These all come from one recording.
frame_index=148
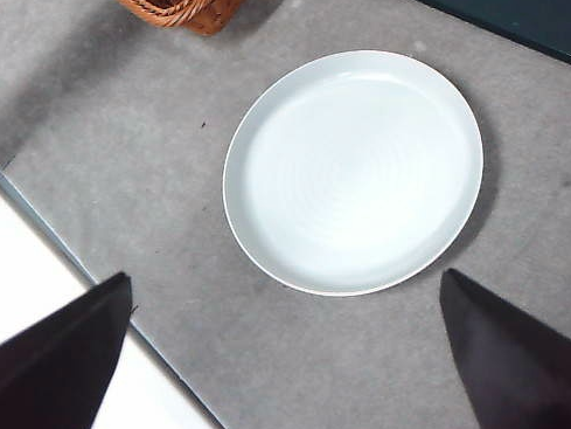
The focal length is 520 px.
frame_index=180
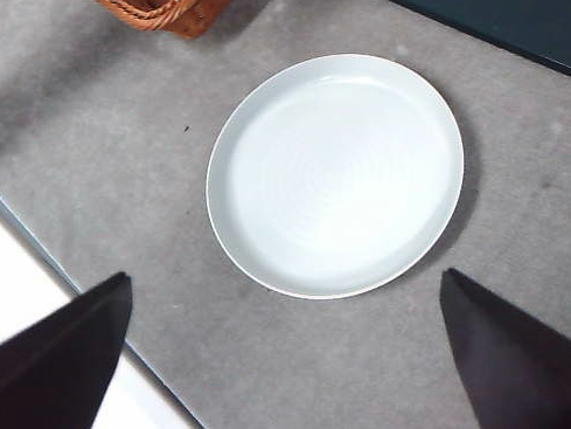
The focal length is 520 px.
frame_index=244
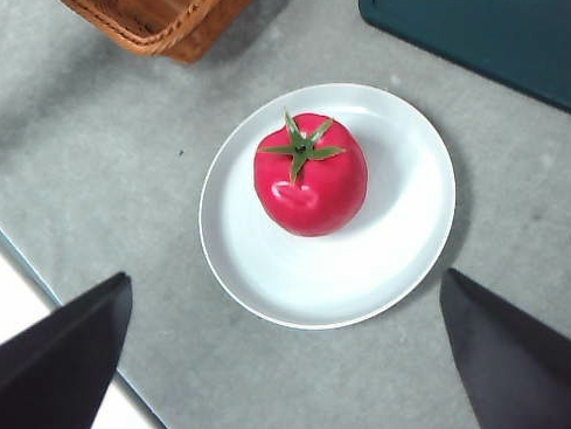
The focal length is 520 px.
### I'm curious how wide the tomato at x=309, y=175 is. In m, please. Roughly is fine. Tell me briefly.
Roughly 0.08 meters.

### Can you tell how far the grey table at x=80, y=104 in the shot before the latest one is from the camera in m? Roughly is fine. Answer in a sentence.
The grey table at x=80, y=104 in the shot before the latest one sits about 0.51 meters away.

